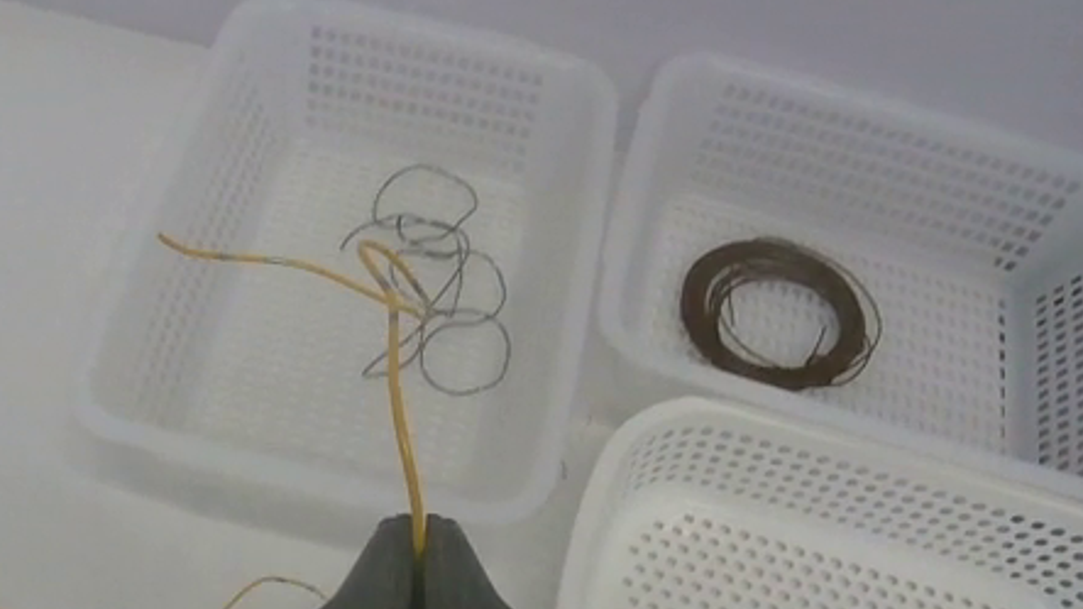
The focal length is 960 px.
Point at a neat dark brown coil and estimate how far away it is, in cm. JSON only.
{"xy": [763, 260], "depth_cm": 70.3}
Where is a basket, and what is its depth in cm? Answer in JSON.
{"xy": [1018, 265], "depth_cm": 73.3}
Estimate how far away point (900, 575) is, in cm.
59.9
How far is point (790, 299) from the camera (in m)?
0.706
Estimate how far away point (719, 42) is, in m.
0.665
